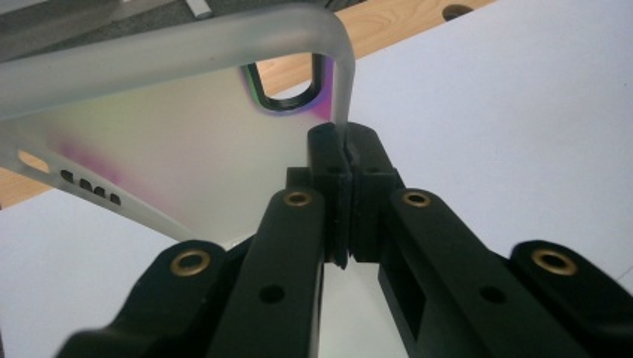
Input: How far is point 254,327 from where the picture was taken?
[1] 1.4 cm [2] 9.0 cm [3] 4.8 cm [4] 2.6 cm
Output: [3] 4.8 cm
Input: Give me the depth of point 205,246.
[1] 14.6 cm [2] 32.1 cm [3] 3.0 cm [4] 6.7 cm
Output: [4] 6.7 cm
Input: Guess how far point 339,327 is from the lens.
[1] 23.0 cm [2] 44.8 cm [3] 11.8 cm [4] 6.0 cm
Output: [1] 23.0 cm
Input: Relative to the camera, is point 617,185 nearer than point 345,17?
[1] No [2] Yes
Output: [2] Yes
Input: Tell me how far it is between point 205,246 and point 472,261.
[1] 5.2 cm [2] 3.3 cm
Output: [1] 5.2 cm
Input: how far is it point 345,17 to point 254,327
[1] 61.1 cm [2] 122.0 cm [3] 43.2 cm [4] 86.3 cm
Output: [3] 43.2 cm
